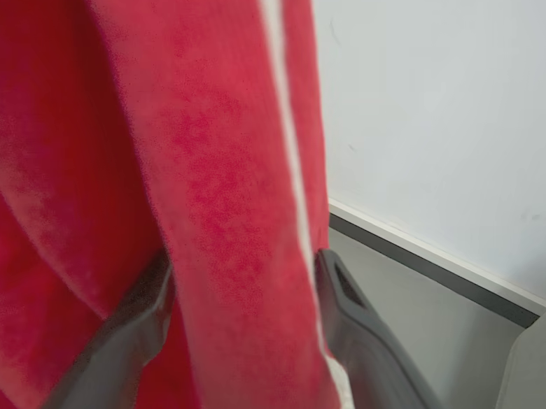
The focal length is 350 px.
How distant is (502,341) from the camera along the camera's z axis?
0.552 meters

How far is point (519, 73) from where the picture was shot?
43.6 cm

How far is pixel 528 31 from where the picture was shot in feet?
1.346

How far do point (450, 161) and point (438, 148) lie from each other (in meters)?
0.027

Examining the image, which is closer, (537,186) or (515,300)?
(537,186)

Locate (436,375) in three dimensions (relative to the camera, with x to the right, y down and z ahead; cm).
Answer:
(24.8, 26.1, 50.8)

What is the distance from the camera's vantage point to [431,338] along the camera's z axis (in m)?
0.556

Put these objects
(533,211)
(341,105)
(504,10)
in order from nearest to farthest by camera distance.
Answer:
(504,10) < (533,211) < (341,105)

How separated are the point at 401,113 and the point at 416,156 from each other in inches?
2.91

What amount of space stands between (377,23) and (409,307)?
0.455 m

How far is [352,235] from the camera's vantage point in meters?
0.716

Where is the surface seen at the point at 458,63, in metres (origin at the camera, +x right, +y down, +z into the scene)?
(0.239, -0.183, 0.470)

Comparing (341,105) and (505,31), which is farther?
(341,105)

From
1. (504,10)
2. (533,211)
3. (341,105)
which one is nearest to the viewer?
(504,10)

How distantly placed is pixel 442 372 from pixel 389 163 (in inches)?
13.67

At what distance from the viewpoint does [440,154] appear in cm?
54.8

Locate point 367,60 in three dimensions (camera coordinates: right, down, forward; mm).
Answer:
(139, -216, 541)

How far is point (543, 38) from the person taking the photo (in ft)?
1.331

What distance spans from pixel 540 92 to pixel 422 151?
0.544 feet

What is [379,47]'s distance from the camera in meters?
0.521

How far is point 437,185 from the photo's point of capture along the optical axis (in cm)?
57.9

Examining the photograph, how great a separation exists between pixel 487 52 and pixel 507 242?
29.1 cm
